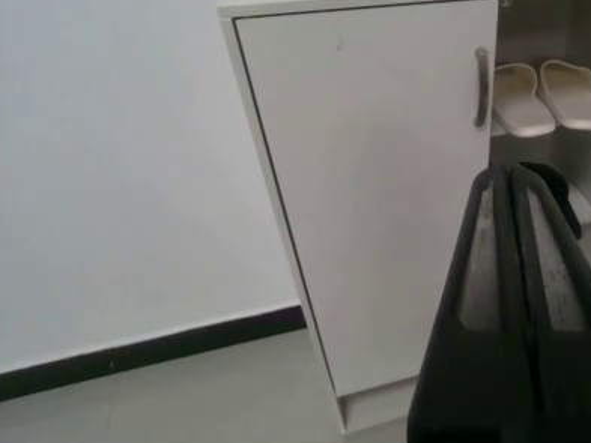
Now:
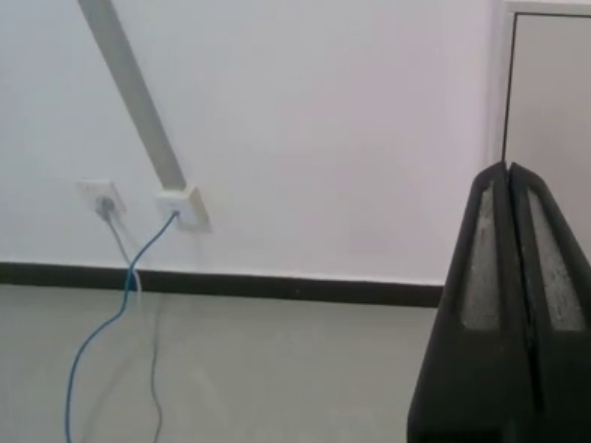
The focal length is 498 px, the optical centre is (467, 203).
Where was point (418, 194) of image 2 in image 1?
[225, 222]
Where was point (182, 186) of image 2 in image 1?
out of view
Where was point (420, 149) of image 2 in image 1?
[212, 175]
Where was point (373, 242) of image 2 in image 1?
[190, 285]
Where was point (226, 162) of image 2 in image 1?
out of view
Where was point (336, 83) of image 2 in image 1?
[88, 122]
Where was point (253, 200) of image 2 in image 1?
[20, 274]
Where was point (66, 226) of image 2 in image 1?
out of view
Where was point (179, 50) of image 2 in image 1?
out of view
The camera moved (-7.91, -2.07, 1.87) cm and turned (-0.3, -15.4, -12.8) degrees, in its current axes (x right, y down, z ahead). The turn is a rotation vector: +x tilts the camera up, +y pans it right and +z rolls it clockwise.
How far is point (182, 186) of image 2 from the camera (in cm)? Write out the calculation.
Same point in image 1: out of view, so can't triangulate
Depth ≈ 85.9 cm
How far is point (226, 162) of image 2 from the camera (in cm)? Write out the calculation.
Same point in image 1: out of view, so can't triangulate
Depth ≈ 82.8 cm
